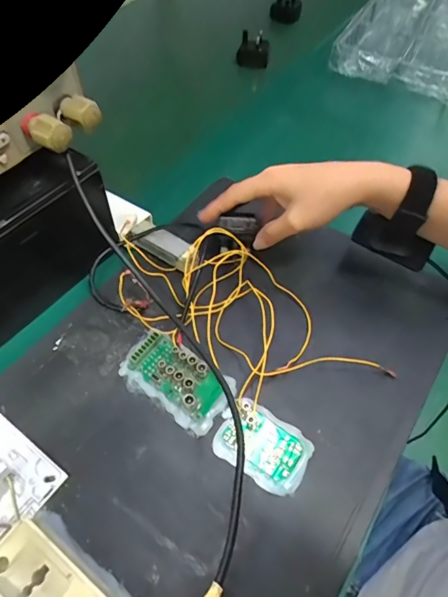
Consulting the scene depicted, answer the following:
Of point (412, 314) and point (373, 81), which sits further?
point (373, 81)

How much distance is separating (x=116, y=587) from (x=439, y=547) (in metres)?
0.286

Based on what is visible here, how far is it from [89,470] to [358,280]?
0.287 m

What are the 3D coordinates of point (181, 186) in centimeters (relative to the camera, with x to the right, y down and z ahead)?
(-7.7, -20.4, 74.5)

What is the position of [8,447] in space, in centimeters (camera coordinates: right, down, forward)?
(-15.9, 11.0, 30.2)

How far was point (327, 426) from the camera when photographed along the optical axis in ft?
1.034

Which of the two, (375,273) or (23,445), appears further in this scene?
(375,273)

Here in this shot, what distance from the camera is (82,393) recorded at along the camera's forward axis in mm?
331

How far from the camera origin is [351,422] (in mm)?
315

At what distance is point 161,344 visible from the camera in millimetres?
350

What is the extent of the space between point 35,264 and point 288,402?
0.254m

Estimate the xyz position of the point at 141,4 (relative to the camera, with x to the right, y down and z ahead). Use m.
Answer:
(-0.193, -0.689, 0.960)

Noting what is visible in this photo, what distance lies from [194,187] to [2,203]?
1.512 feet

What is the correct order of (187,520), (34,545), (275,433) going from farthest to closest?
(275,433)
(187,520)
(34,545)

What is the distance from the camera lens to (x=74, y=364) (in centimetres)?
34.4

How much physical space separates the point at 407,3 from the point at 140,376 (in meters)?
0.810

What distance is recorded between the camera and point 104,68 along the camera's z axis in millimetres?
1090

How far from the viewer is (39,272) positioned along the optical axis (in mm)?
374

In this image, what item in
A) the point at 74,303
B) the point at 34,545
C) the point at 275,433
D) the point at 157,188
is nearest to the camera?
the point at 34,545

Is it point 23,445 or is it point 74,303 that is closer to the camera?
point 23,445

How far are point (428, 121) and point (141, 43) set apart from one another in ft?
2.524

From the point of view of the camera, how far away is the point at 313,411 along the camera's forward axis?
32.1 centimetres

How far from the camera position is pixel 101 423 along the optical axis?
0.318m
